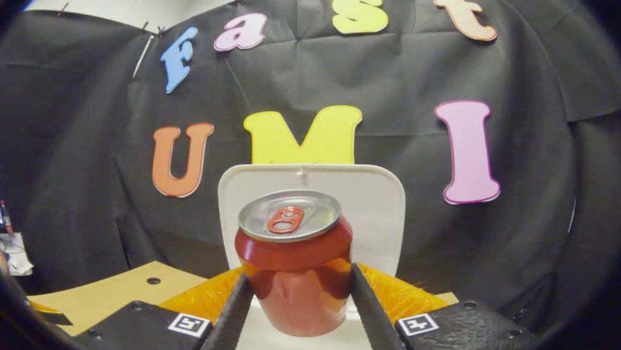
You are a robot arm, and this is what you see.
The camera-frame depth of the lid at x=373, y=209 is 7.6 inches.
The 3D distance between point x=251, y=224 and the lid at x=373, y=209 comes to 4.8 inches.
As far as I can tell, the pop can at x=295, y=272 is 3.8 inches from the camera.
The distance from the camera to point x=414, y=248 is 20.9 inches.
